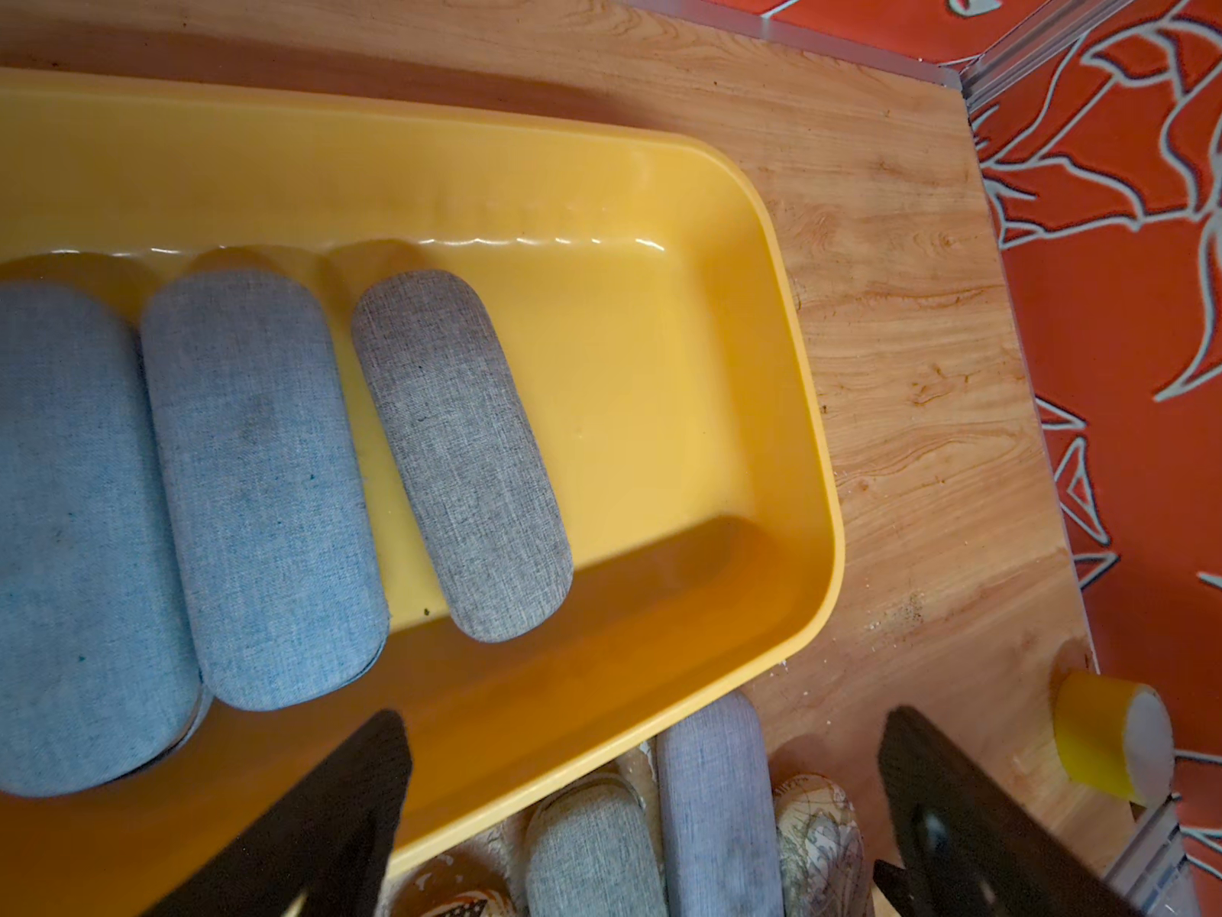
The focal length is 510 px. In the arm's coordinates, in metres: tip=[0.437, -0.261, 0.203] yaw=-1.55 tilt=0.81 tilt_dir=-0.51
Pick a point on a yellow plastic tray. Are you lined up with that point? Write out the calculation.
Yellow plastic tray: pixel (95, 183)
Spot straight below the gripper: (478, 634)
Offset right in the image ≈ -0.142 m
Offset up in the image ≈ 0.151 m
Image right, in the arm's axes = (cos(yaw), sin(yaw)) = (cos(-1.55), sin(-1.55)) = (0.021, -1.000)
Image up, in the arm's axes = (-sin(yaw), cos(yaw)) = (1.000, 0.021)
Move = offset right * image right + offset up * image up = -0.142 * (0.021, -1.000) + 0.151 * (1.000, 0.021) = (0.148, 0.145) m
Goal = tip + move = (0.437, -0.261) + (0.148, 0.145) = (0.585, -0.116) m
Length of the move = sqrt(0.148^2 + 0.145^2) = 0.207 m
Lined up (within 0.02 m)? 0.207 >= 0.02, so no
